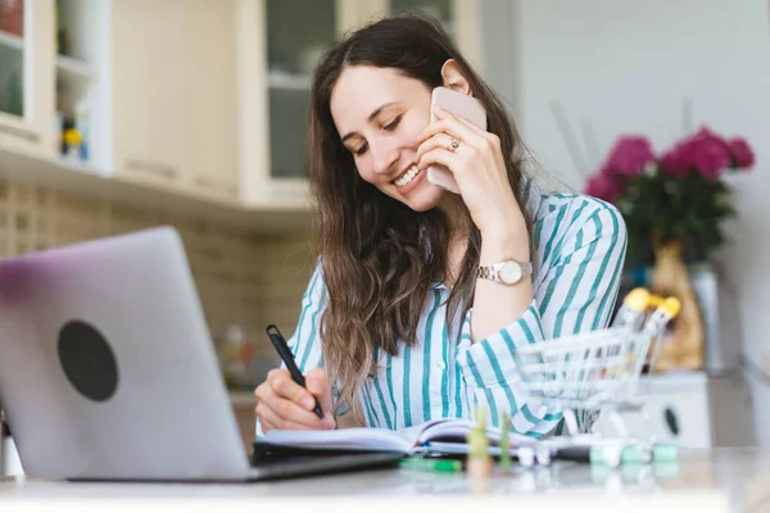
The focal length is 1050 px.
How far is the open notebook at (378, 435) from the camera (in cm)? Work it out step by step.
Edge pixels: (255, 442), (515, 434)
Physical span across the view ~ 23.2 cm
Apparent span = sqrt((515 - 255)**2 + (442 - 434)**2) = 260 px
Depth = focal length * physical span / apparent span = 1050 * 23.2 / 260 = 93.7 cm
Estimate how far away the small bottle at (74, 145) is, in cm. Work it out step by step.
Edge pixels: (73, 127), (73, 161)
Physical span across the view ~ 8.8 cm
Apparent span = 161 - 127 = 34 px
Depth = focal length * physical span / apparent span = 1050 * 8.8 / 34 = 271.8 cm
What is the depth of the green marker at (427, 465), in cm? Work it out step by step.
Edge pixels: (399, 463), (462, 466)
Physical span across the view ~ 5.2 cm
Apparent span = sqrt((462 - 399)**2 + (466 - 463)**2) = 63 px
Depth = focal length * physical span / apparent span = 1050 * 5.2 / 63 = 86.7 cm
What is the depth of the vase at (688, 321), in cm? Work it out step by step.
Edge pixels: (674, 240), (681, 370)
Physical span across the view ~ 35.5 cm
Apparent span = sqrt((681 - 674)**2 + (370 - 240)**2) = 130 px
Depth = focal length * physical span / apparent span = 1050 * 35.5 / 130 = 286.7 cm
